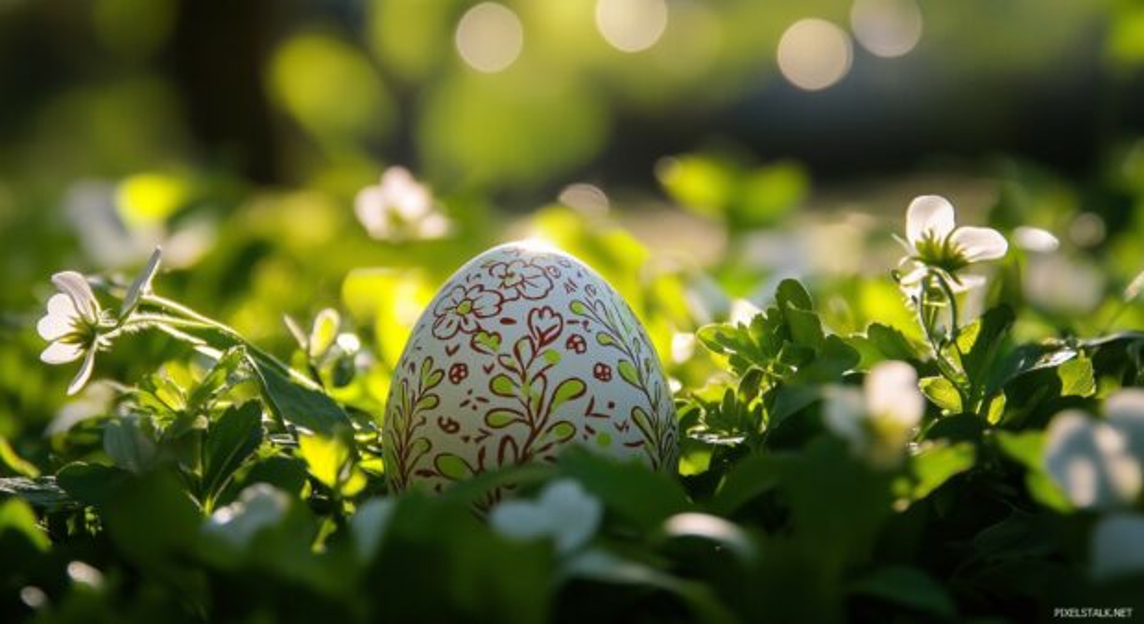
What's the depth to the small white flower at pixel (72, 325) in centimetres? approx. 33.7 cm
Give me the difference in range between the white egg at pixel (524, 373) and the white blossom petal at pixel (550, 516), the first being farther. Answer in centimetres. approx. 4.3 cm
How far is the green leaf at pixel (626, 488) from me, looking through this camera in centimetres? approx. 30.3 cm
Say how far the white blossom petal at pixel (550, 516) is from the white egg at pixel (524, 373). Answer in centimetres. approx. 4.7 cm
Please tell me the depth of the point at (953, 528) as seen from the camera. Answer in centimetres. approx. 32.7 cm
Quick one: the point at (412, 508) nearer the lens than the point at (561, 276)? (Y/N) Y
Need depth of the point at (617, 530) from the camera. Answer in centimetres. approx. 30.4 cm
